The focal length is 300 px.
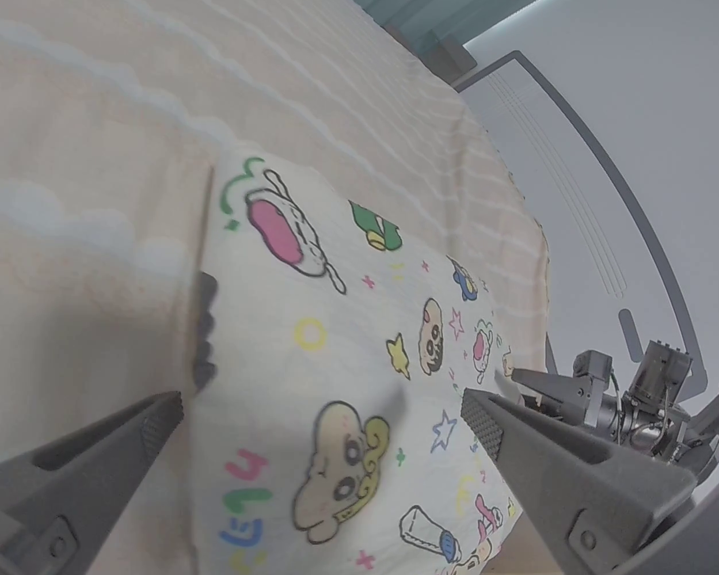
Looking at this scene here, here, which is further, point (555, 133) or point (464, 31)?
point (464, 31)

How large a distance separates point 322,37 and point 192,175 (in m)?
0.367

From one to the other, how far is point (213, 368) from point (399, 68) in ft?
2.995

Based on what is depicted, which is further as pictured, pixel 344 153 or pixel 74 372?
pixel 344 153

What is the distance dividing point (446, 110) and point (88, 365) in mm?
895

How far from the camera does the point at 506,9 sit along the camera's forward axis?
1101 millimetres

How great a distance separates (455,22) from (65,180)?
6.210 ft

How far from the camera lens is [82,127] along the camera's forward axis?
0.249 feet

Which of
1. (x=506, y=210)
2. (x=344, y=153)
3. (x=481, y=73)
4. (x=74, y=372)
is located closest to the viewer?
(x=74, y=372)

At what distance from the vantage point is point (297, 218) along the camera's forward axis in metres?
0.120

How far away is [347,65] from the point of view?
35.3 centimetres

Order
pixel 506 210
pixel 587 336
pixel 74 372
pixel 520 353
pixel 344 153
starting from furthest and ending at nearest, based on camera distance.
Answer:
pixel 587 336, pixel 506 210, pixel 520 353, pixel 344 153, pixel 74 372

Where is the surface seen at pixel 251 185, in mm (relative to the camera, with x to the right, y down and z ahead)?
(-43, -40, 109)

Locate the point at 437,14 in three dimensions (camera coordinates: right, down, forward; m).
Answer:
(0.457, -1.388, 1.159)

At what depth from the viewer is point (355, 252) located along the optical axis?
0.142 metres

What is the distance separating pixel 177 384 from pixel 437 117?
82.7 cm

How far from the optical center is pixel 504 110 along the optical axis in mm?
1075

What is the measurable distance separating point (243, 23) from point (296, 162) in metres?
0.158

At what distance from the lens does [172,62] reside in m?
0.119

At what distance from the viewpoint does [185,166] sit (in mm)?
114

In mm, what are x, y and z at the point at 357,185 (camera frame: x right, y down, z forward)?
(-1, -84, 239)

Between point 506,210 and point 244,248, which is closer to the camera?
point 244,248

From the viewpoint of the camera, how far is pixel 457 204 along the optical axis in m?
0.486
